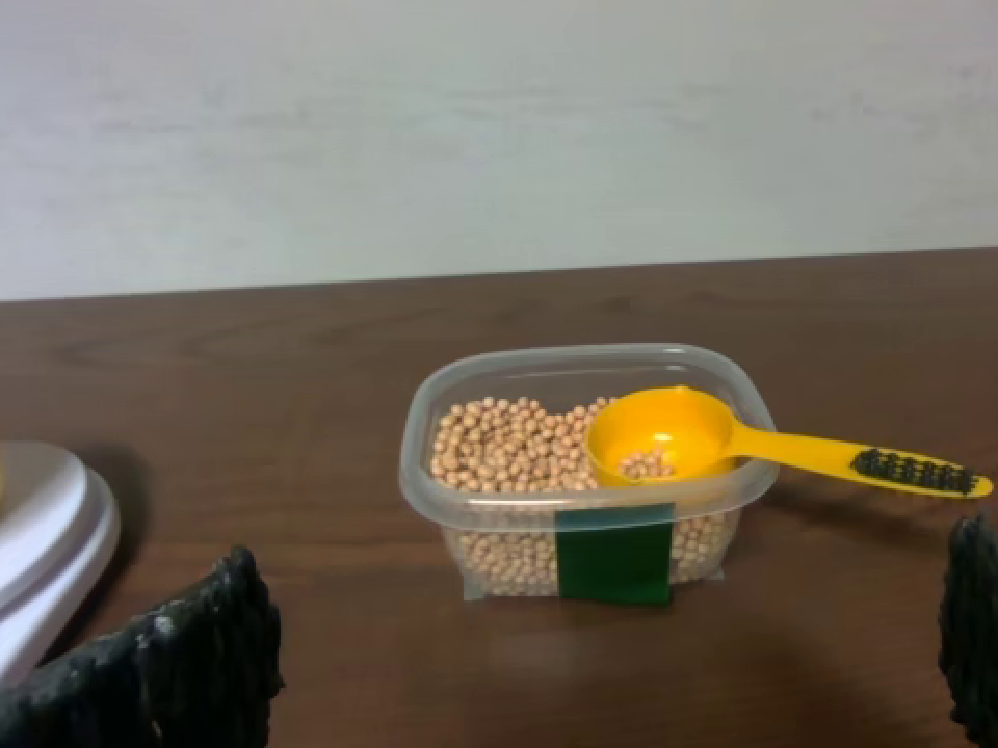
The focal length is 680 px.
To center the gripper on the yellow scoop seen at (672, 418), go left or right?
right
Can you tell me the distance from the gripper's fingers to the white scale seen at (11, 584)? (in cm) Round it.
29
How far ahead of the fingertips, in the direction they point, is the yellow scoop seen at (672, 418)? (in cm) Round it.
20
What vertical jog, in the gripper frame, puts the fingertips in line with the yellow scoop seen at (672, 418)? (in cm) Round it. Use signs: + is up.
-8
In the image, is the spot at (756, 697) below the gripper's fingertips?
yes
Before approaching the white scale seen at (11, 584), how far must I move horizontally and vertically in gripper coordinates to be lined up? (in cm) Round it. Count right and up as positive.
-23, -12
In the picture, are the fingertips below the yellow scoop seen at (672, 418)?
yes
